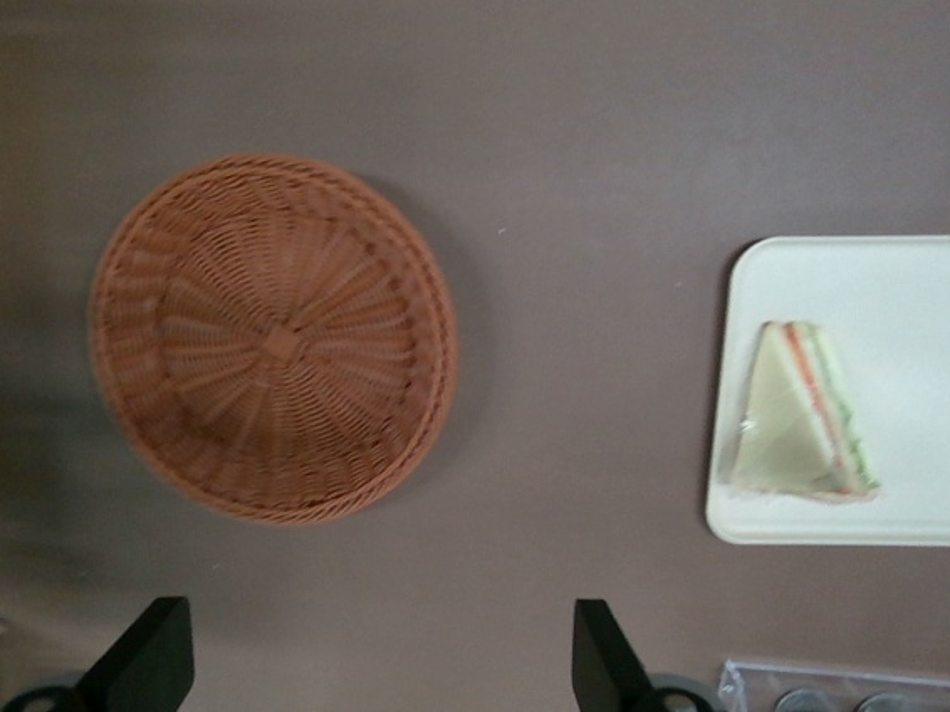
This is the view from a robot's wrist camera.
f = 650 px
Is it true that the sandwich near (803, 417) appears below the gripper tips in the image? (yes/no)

No.

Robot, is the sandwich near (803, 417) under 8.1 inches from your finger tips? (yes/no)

No.

